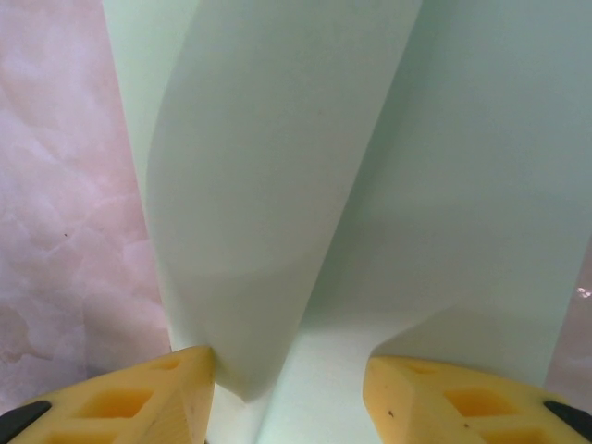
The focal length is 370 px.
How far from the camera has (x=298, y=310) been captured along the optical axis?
83 mm

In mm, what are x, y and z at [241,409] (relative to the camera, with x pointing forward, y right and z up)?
(100, -15, -51)

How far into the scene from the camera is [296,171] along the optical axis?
0.235 ft

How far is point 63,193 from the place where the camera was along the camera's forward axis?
0.316 feet

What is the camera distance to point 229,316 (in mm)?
89

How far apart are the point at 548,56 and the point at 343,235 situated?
44mm

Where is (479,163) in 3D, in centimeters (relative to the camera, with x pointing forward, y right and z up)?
(6.1, 3.1, 1.1)

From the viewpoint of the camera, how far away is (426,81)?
2.37 inches

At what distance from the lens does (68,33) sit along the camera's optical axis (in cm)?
7.7

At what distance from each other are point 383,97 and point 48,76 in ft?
0.251

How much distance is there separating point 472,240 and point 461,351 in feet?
0.077

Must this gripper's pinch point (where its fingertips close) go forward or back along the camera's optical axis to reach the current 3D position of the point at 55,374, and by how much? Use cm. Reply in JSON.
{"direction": "forward", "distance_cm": 4.0}

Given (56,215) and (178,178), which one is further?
(56,215)

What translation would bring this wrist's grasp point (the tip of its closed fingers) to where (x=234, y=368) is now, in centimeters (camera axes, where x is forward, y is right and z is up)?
(0.1, -1.7, -0.2)

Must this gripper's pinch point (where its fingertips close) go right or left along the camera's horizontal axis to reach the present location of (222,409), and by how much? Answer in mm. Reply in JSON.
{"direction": "left", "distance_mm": 22}

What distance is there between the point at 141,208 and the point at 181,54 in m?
0.037

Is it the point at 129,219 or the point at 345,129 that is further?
the point at 129,219

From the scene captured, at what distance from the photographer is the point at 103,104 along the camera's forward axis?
8.1cm

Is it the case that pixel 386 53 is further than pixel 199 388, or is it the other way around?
pixel 199 388

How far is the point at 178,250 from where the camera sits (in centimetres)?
8.7

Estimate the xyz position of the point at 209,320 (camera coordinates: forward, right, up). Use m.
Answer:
(0.091, -0.022, -0.024)

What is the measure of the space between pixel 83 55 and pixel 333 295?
0.075 metres

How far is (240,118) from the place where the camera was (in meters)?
0.071

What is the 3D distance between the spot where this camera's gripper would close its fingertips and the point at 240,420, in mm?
28
